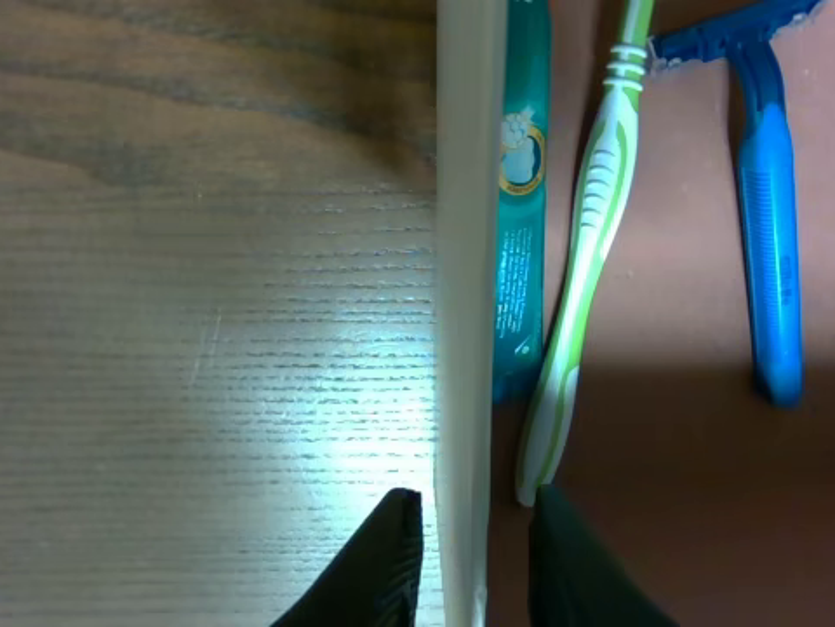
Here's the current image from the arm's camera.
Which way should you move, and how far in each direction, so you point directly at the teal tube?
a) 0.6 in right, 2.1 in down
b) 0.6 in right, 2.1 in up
b) 0.6 in right, 2.1 in up
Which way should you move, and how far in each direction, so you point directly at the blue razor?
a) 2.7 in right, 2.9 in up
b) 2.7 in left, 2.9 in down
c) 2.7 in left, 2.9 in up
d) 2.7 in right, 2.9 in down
a) 2.7 in right, 2.9 in up
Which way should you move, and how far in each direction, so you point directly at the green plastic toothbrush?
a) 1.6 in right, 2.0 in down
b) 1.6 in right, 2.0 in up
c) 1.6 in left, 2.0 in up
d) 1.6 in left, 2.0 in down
b) 1.6 in right, 2.0 in up
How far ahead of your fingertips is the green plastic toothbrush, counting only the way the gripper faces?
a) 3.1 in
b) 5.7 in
a) 3.1 in
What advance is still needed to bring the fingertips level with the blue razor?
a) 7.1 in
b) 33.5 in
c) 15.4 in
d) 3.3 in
d) 3.3 in
